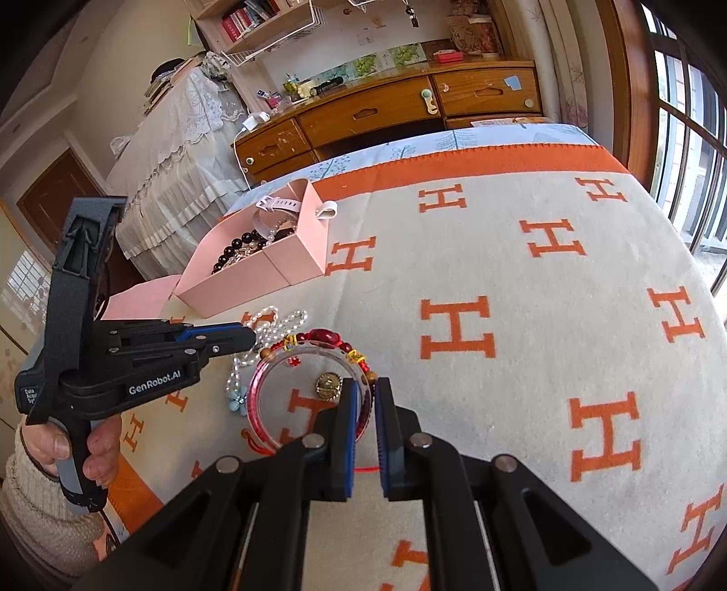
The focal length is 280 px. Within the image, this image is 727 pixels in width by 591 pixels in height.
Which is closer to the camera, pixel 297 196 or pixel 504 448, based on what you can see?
pixel 504 448

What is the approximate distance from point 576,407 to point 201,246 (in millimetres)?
412

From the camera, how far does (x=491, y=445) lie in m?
0.12

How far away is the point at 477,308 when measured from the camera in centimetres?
16.7

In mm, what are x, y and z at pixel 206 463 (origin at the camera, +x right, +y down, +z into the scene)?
(-126, 119, 171)

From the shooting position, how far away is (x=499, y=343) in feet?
0.49

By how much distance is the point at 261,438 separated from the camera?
0.380 feet

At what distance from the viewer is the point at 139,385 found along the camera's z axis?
3.87 inches

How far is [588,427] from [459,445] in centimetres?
7.2

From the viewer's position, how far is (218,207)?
110.8cm

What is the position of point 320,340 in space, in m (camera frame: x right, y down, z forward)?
(-0.021, 0.013, 0.131)

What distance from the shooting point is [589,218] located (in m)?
0.17

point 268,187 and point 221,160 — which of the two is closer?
point 268,187

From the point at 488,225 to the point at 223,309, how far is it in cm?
27.3

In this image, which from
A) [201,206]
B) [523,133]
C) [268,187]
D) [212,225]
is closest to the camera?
[523,133]

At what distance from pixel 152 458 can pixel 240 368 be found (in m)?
0.15

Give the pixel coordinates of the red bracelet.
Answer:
(309, 387)

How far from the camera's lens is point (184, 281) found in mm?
279
